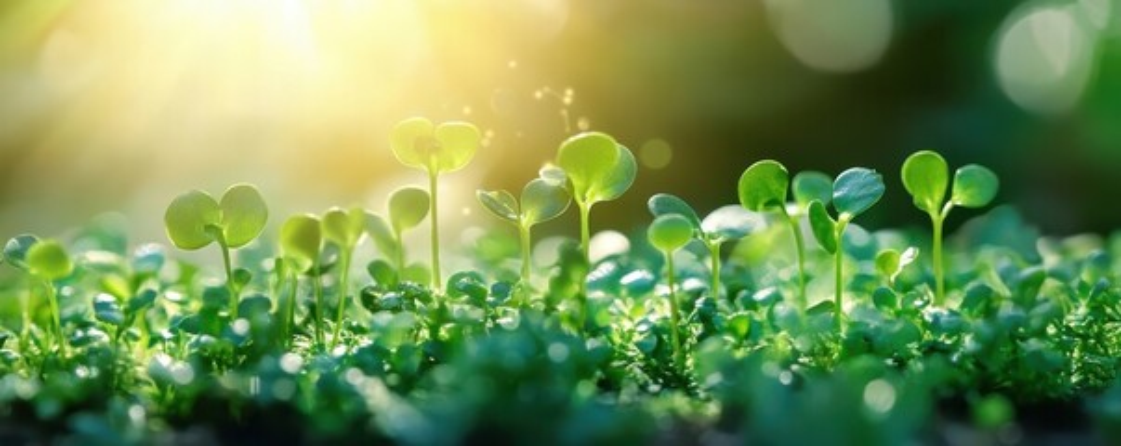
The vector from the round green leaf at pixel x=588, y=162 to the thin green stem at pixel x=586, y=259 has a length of 0.019 m.
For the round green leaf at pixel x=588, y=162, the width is 0.011 m.
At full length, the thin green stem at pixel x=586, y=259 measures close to 0.026 m.
